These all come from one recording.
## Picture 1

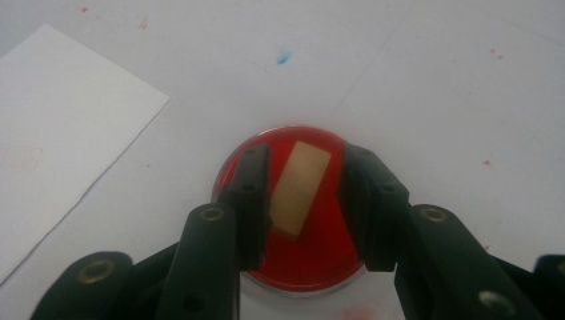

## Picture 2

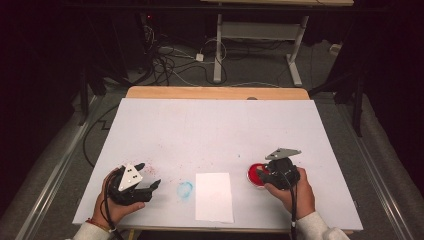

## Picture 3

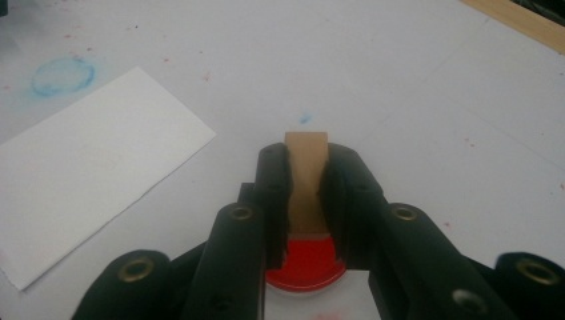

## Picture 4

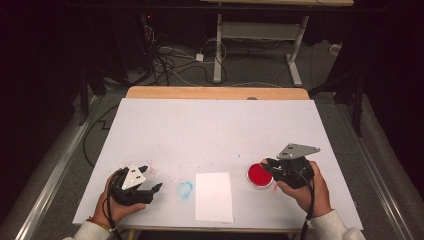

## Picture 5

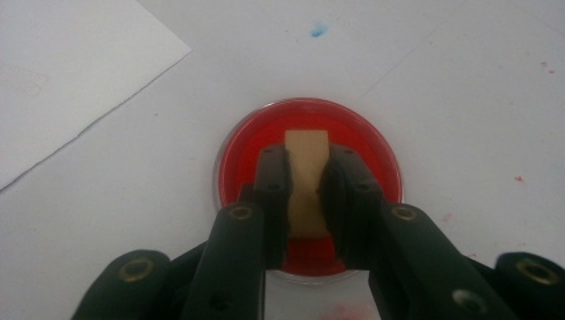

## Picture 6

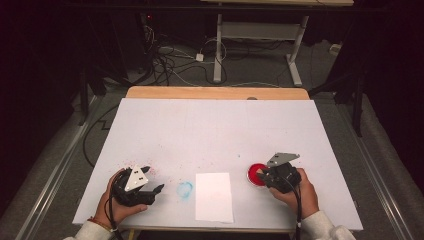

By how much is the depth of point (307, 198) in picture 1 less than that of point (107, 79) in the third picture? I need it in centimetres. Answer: 15.0
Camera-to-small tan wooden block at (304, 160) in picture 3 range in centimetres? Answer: 10.2
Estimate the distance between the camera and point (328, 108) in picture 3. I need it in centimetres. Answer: 24.7
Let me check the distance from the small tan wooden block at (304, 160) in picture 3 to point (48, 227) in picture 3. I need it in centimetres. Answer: 18.1
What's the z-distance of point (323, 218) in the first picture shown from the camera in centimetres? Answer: 12.9
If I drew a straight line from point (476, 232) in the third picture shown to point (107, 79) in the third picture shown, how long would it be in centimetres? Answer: 31.4
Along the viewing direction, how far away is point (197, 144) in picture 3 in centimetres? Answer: 22.0
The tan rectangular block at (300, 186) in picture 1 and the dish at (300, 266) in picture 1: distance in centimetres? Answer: 4.2
